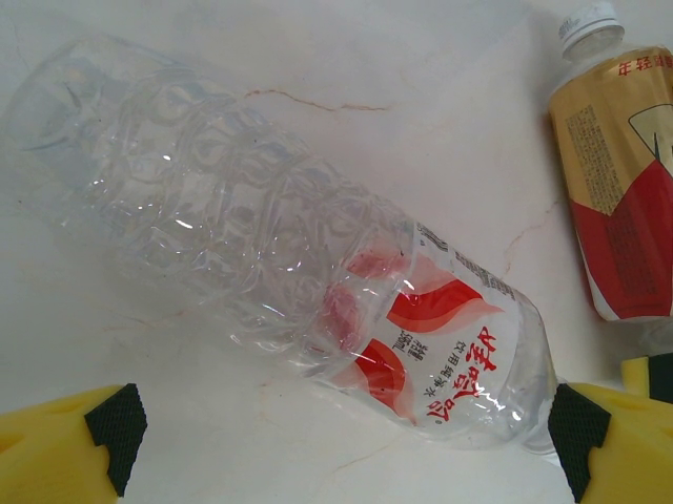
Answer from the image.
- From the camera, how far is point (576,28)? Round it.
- 0.25 meters
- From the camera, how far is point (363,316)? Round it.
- 0.12 meters
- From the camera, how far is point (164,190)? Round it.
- 0.10 meters
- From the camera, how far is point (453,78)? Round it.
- 0.24 meters
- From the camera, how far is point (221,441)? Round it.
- 0.15 meters
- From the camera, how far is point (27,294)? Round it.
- 0.14 meters
